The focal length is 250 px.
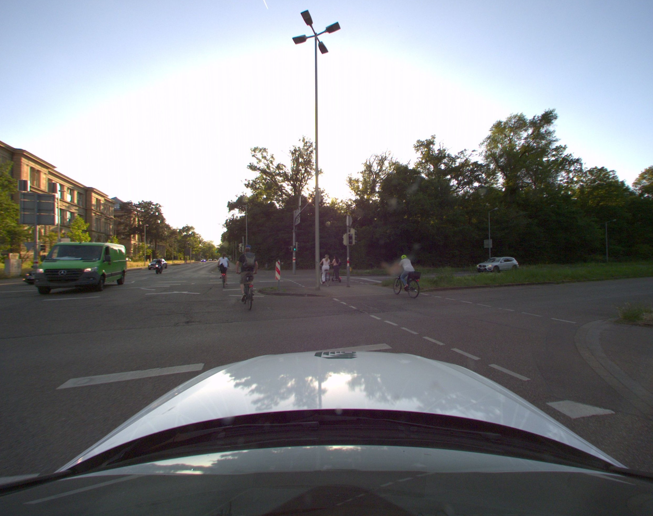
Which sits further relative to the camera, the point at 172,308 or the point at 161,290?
the point at 161,290

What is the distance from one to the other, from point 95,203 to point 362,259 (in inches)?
2419

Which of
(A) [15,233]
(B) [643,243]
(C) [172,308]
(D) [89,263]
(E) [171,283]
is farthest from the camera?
(B) [643,243]

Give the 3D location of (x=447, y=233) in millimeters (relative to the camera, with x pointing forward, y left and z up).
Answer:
(30104, -14595, 2973)

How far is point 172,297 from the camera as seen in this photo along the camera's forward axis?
9.94 meters

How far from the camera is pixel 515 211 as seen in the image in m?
37.2

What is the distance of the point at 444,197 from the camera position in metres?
30.7

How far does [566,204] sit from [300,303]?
2218 inches

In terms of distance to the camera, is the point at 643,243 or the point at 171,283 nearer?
the point at 171,283

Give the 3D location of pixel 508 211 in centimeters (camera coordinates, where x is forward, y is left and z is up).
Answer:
(3721, -2730, 683)

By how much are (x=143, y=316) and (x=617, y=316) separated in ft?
39.5

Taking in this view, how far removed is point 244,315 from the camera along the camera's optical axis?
694 cm

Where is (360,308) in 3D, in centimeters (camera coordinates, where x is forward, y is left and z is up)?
(768, -105, -152)

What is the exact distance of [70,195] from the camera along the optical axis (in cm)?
4963

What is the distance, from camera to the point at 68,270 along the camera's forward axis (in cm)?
1085

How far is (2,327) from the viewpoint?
231 inches

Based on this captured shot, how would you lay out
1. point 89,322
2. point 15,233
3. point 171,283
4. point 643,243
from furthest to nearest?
1. point 643,243
2. point 15,233
3. point 171,283
4. point 89,322

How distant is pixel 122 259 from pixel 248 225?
2476 centimetres

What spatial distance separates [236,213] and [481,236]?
37.0m

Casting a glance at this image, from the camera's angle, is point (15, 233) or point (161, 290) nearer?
point (161, 290)

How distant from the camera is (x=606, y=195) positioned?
159ft

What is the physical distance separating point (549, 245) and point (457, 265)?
60.8ft

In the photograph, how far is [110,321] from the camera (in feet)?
20.5
